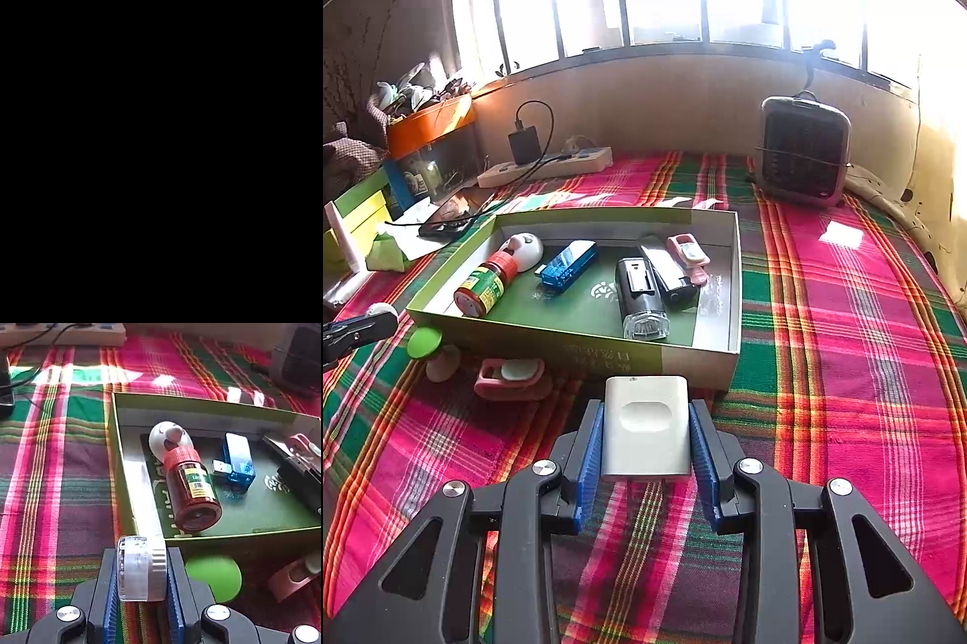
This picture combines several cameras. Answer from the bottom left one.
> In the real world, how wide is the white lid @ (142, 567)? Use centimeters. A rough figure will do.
Approximately 2cm.
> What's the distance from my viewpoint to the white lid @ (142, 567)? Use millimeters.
Approximately 106mm.
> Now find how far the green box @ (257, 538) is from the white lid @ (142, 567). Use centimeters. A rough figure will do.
Approximately 9cm.
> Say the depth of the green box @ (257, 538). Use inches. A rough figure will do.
Approximately 6in.
